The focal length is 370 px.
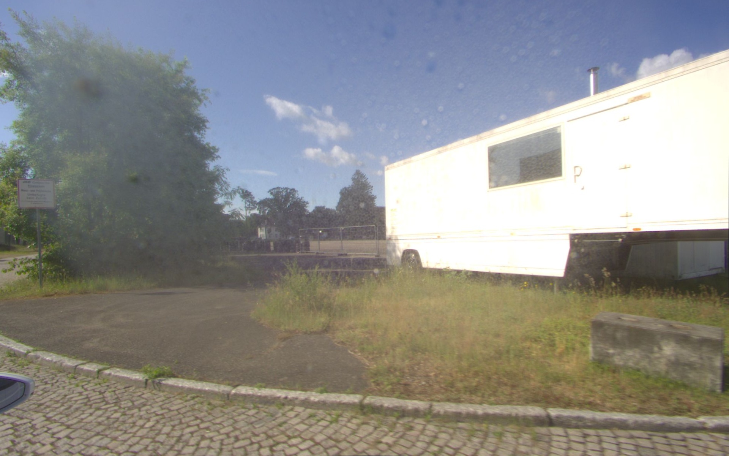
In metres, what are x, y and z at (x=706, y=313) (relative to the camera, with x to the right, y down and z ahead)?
(5.10, 1.12, 5.56)

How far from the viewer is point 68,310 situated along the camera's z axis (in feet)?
24.0

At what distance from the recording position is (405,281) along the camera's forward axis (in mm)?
9329

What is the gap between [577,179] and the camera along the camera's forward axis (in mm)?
7138

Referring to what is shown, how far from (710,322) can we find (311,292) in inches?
233

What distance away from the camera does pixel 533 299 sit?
6.93 m

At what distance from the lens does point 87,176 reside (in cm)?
1102

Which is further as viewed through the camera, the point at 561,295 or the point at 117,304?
the point at 117,304

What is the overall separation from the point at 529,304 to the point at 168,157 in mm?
12996

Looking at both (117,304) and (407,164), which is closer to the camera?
(117,304)

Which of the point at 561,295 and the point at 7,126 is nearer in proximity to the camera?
the point at 561,295

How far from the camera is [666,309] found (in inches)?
233

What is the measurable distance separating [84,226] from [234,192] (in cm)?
475

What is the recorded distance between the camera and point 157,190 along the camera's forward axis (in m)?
13.8

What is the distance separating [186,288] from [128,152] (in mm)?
4940

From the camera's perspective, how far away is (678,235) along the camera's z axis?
6234 mm

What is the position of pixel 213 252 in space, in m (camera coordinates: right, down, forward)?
(-5.51, 0.60, 13.53)

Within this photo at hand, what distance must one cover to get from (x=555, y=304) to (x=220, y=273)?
10272mm

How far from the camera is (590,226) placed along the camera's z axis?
6920 millimetres

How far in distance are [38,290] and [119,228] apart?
2828mm

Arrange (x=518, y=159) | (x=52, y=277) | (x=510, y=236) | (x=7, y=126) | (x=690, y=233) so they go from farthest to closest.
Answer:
(x=7, y=126) → (x=52, y=277) → (x=518, y=159) → (x=510, y=236) → (x=690, y=233)

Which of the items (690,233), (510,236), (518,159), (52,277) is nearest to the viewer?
(690,233)

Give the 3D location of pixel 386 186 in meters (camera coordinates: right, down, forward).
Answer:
(0.75, -1.61, 12.74)
